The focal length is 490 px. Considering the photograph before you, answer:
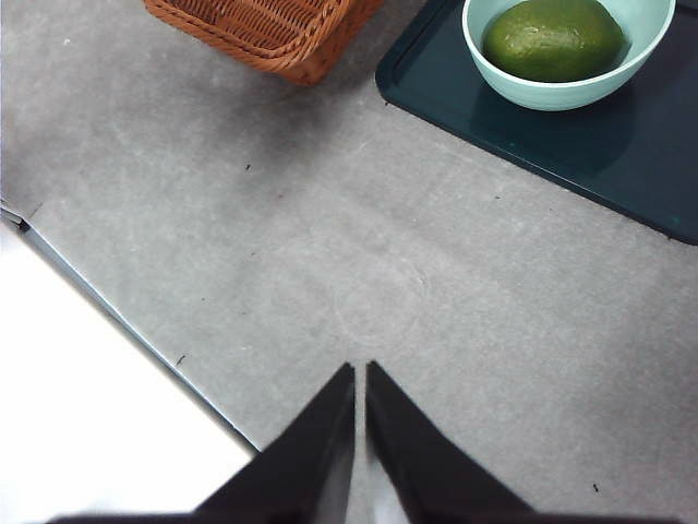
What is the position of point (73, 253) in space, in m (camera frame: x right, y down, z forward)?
(-0.239, -0.006, 0.417)

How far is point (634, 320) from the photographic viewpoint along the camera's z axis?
0.284m

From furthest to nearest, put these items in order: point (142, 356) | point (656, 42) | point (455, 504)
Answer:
1. point (142, 356)
2. point (656, 42)
3. point (455, 504)

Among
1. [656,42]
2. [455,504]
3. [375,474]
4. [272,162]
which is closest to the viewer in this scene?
[455,504]

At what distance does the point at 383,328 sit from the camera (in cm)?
32.0

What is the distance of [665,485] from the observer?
0.253 meters

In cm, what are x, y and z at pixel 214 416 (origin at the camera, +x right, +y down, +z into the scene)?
(-9.6, 10.5, 33.2)

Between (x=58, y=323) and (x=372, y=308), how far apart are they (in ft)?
0.845

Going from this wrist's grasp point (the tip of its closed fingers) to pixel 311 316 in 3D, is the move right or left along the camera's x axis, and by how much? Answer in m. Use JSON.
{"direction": "left", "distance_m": 0.033}

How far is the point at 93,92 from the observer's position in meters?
0.483

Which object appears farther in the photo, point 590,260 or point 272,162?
point 272,162

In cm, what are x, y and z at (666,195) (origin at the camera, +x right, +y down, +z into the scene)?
(18.8, -3.9, 30.1)

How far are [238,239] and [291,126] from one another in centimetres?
10.4

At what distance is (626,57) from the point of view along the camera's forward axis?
314 millimetres

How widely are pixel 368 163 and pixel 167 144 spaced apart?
18.7 centimetres

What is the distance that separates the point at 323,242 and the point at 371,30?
0.640 feet

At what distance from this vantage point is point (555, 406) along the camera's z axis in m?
0.279

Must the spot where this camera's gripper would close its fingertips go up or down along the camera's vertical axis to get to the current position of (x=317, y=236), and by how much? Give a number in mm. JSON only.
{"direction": "up", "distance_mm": 47}

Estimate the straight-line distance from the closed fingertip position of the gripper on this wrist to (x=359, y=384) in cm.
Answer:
19.5

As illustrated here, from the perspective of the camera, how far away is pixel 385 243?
34.2 centimetres

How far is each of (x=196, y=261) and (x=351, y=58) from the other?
0.209 metres

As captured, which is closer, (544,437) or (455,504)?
(455,504)

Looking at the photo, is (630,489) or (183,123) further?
(183,123)

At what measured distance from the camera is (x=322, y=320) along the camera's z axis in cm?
33.4

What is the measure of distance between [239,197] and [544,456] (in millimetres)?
279

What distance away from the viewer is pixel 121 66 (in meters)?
0.486

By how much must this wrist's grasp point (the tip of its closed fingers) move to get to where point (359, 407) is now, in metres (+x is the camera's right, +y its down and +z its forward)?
(0.000, 0.062, 0.183)
